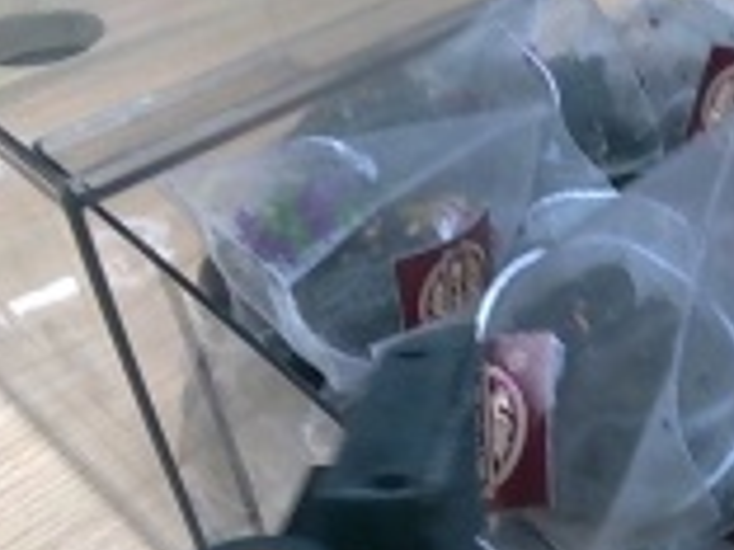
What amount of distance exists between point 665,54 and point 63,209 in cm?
10.8

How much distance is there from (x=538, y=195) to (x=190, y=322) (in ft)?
0.18

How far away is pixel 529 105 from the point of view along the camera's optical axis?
0.17m

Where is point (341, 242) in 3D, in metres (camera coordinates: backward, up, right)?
(-0.144, 0.004, -0.003)

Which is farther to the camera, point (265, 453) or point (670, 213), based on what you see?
point (265, 453)

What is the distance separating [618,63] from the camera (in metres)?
0.19

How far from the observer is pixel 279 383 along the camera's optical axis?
13.8 centimetres

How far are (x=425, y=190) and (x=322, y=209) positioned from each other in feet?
0.05

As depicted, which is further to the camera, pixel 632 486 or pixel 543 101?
pixel 543 101

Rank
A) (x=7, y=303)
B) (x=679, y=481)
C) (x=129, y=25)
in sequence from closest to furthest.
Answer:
(x=679, y=481) < (x=7, y=303) < (x=129, y=25)

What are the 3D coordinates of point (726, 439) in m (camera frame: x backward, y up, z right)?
(-0.108, -0.018, 0.040)

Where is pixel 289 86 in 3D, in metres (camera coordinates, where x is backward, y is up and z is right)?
(-0.168, 0.029, -0.011)

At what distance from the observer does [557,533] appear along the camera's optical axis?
111mm

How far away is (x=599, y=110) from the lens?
0.609ft

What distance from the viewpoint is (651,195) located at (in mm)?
139

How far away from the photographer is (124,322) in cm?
16.3

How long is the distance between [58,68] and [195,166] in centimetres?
20.0

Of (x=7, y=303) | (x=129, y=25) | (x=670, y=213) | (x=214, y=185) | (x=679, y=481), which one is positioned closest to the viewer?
(x=679, y=481)

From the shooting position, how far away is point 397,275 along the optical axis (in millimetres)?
142

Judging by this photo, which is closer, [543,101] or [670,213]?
[670,213]

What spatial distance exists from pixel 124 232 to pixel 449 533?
0.09m

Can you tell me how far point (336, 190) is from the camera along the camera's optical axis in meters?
0.15

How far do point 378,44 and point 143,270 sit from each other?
2.18 inches
